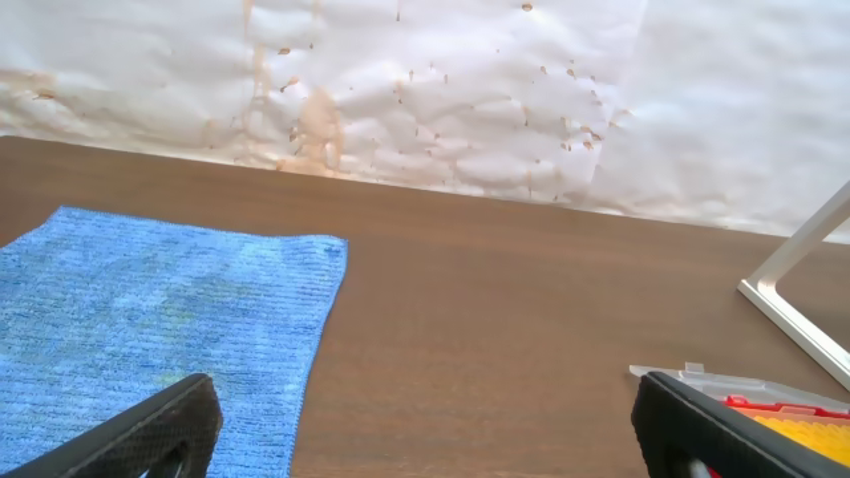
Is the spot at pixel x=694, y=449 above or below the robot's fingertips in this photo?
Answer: Below.
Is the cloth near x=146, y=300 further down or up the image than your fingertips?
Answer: Up.
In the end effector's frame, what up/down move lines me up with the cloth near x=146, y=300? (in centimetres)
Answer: 12.3 cm down.
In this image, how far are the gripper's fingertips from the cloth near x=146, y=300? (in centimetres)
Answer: 33.1 cm.
